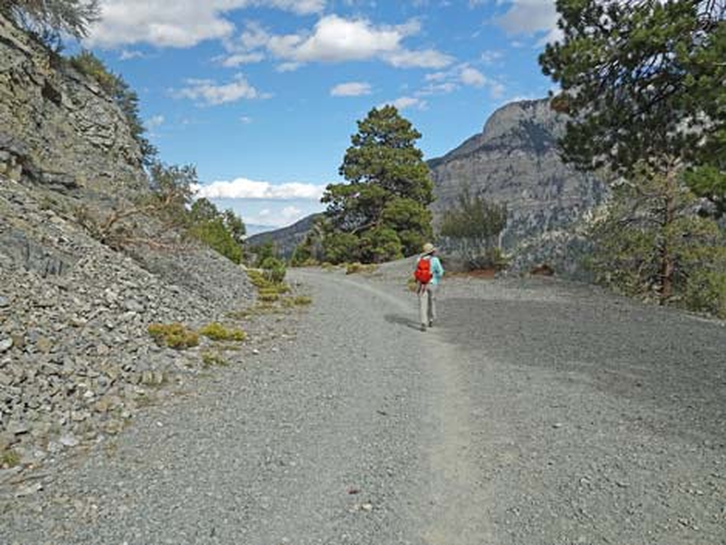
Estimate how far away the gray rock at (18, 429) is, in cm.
554.3
